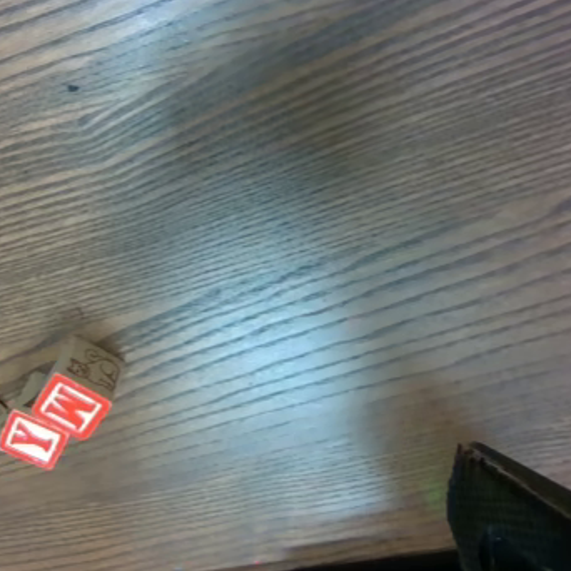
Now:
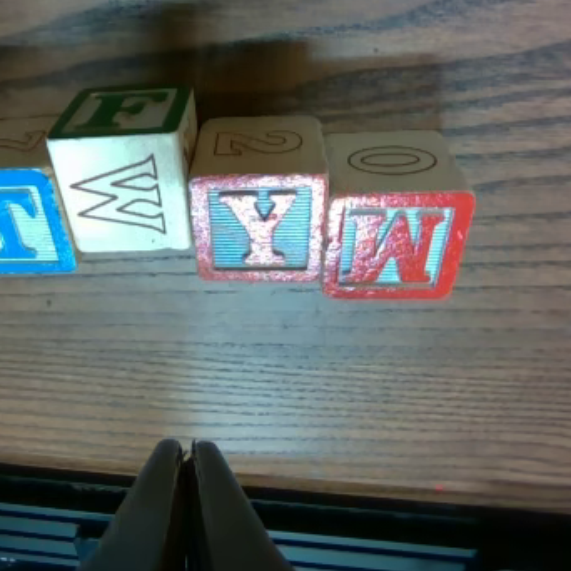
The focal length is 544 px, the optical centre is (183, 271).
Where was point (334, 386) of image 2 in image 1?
[142, 509]
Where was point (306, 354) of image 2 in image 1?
[113, 494]
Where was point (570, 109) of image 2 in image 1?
[134, 357]
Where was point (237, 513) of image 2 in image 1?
on the gripper
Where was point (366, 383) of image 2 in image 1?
[156, 503]
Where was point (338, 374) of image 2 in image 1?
[138, 502]
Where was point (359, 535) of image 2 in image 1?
out of view
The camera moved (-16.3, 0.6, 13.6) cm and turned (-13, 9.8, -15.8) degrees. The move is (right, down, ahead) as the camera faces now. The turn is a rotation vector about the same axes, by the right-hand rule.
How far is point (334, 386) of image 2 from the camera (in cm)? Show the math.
Match in image 1: (142, 509)
Lens distortion: small
With the camera's turn undone = (142, 509) rotated by (13, -9.8, 15.8) degrees = (7, 348)
Parallax in x = 7 − 334 = -327 px
Pixels from centre = 7 − 183 = -176 px
Depth = (focal length × move right − pixels from centre × move ahead) / parallax = (544 × (-16.3) − (-176) × 13.6) / (-327) = (-8867.2 − (-2393.6)) / (-327) = -6473.6 / (-327) = 19.8 cm
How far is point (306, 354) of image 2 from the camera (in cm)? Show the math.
Match in image 1: (113, 494)
Lens distortion: small
With the camera's turn undone = (113, 494) rotated by (13, -9.8, 15.8) degrees = (-18, 329)
Parallax in x = -18 − 306 = -324 px
Pixels from centre = -18 − 183 = -201 px
Depth = (focal length × move right − pixels from centre × move ahead) / parallax = (544 × (-16.3) − (-201) × 13.6) / (-324) = (-8867.2 − (-2733.6)) / (-324) = -6133.6 / (-324) = 18.9 cm
